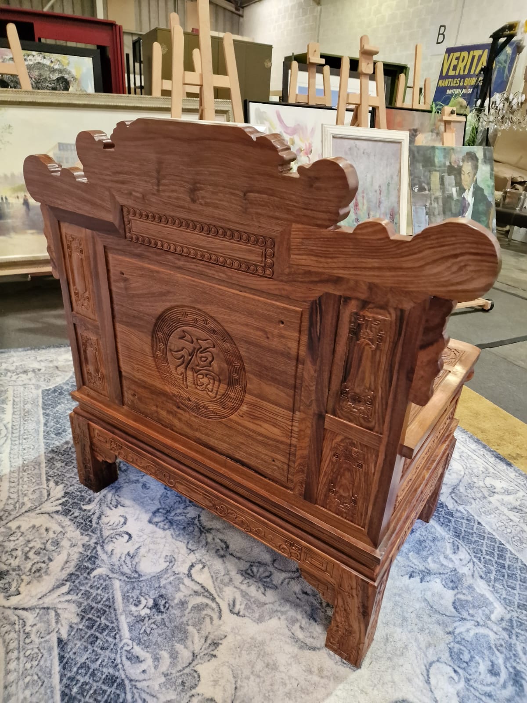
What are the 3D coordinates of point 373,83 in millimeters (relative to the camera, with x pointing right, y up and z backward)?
(958, 2326, -3949)

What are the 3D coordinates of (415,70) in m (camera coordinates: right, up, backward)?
(1.16, 2.15, -3.47)

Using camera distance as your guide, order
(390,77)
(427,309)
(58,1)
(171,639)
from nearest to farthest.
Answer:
(427,309) < (171,639) < (390,77) < (58,1)

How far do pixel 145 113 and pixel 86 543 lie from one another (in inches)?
97.7

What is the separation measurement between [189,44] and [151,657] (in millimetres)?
4516

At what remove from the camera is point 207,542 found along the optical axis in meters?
1.34

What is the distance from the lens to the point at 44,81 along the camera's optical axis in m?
3.33

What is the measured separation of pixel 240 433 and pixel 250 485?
0.13 meters

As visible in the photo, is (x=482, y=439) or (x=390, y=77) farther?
(x=390, y=77)

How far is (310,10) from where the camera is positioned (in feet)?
25.3

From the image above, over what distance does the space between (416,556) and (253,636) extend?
544 mm

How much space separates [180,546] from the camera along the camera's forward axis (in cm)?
133

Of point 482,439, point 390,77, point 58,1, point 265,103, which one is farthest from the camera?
point 58,1

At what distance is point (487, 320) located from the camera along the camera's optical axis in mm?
3285

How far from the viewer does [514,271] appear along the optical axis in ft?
14.5

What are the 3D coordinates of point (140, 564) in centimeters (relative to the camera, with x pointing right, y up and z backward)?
(-34, -59, -126)

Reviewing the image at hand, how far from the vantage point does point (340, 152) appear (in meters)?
2.15

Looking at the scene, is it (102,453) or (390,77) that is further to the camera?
(390,77)

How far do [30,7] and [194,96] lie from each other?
804cm

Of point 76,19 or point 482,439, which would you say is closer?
point 482,439

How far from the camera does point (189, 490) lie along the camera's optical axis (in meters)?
1.22

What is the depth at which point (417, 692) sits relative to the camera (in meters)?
1.01

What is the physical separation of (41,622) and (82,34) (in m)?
4.12
